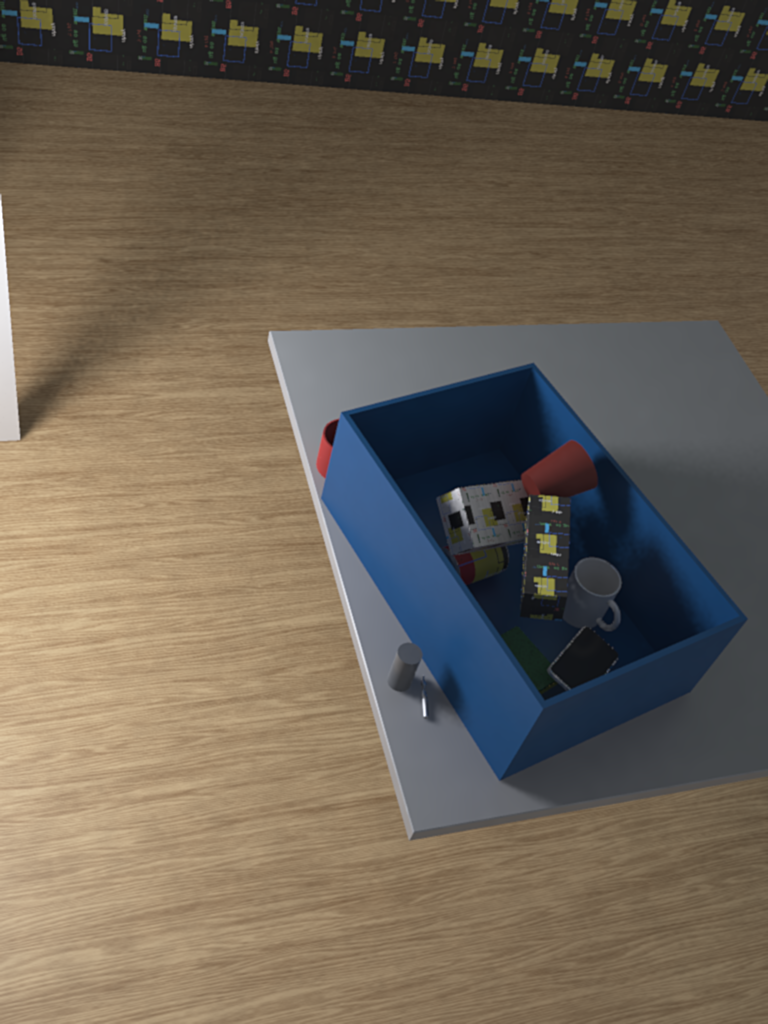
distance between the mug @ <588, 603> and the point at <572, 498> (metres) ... 0.22
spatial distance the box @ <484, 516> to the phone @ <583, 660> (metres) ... 0.29
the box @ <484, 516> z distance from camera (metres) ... 1.78
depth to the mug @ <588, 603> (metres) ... 1.82
